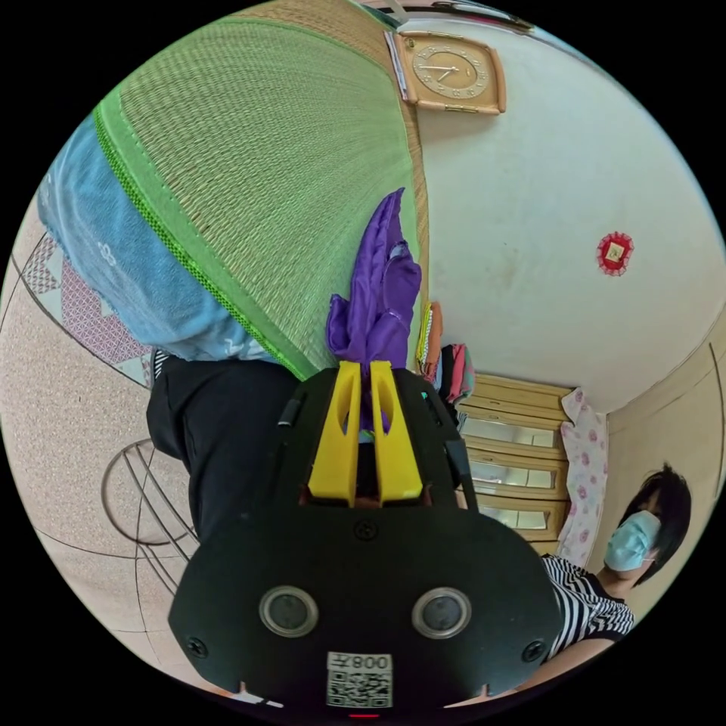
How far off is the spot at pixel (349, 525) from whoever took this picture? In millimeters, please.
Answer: About 47 millimeters
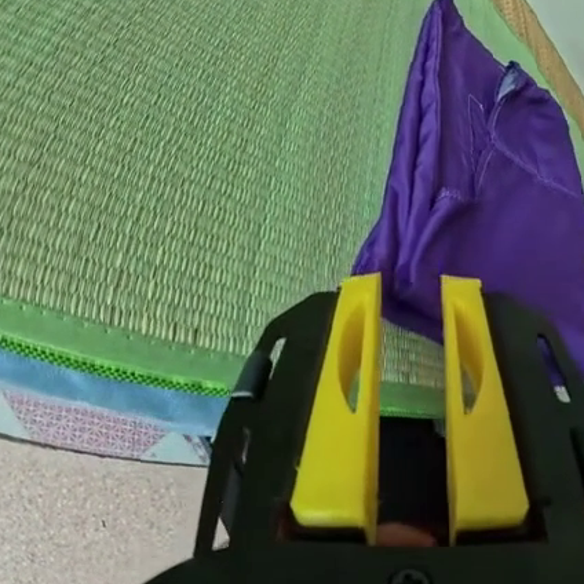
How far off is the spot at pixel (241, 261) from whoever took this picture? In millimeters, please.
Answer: About 181 millimeters
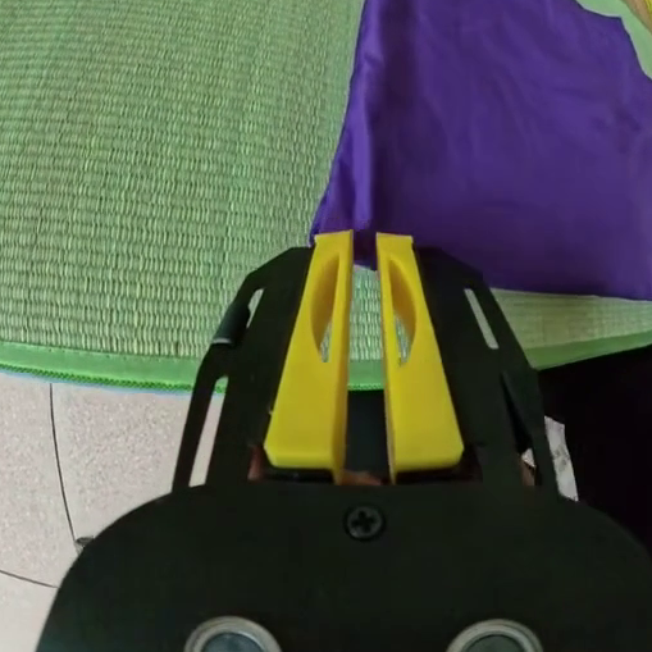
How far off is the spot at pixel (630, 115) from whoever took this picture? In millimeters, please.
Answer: About 309 millimeters
